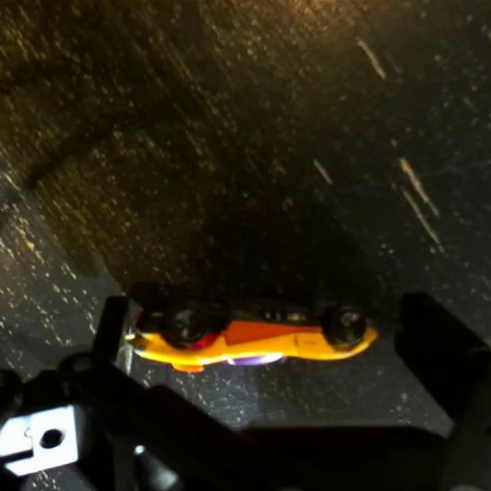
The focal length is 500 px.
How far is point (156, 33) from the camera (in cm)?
15.7
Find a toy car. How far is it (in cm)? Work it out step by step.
Pixel: (192, 335)
Endpoints: (252, 303), (252, 365)
Apparent size = 365 - 303 = 62 px
Real size: about 1.8 cm
Depth = focal length * real size / apparent size = 500 * 1.8 / 62 = 14.5 cm
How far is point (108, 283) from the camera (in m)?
0.166
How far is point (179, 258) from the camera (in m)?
0.165
